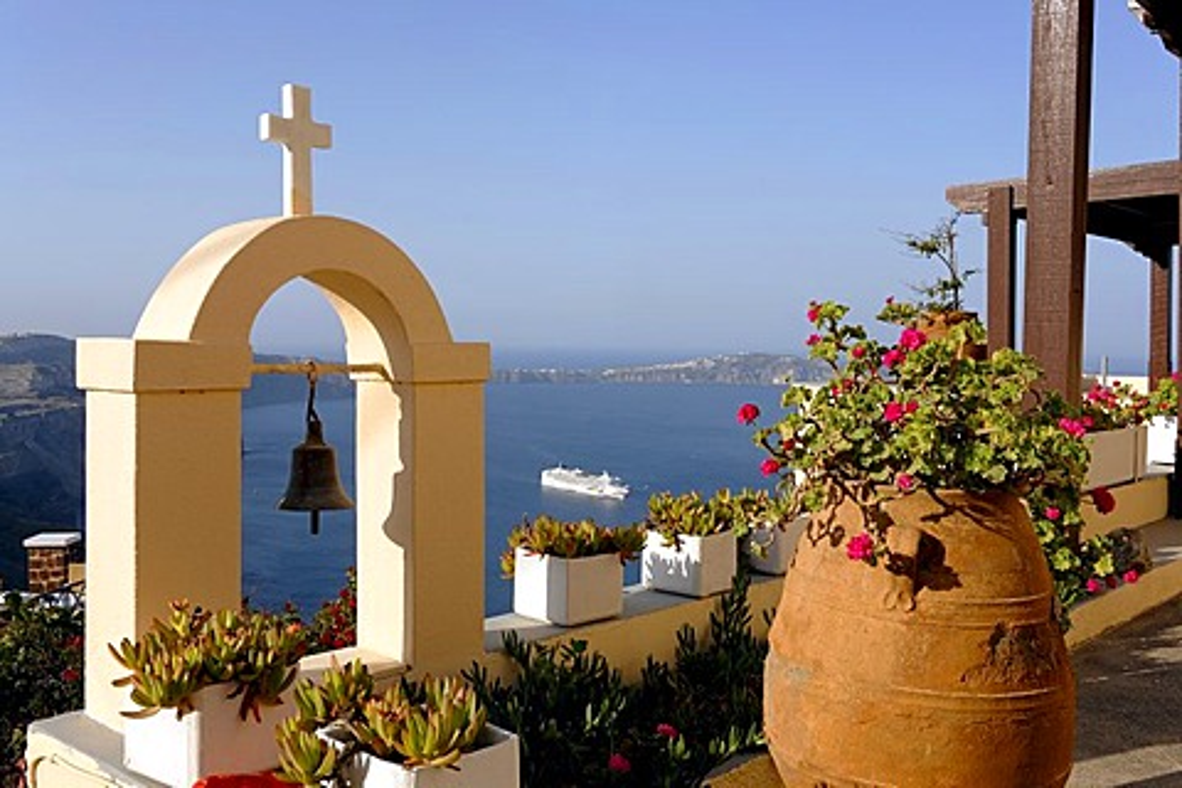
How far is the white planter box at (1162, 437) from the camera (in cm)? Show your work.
Endpoints: (1162, 415), (1161, 465)
Real size ≈ 39.4 cm
Size in pixels = √((1162 − 1161)² + (465 − 415)²) = 50 px
Focal length ≈ 1030 px
Distance = focal length × real size / size in pixels = 1030 × 39.4 / 50 = 811.6 cm
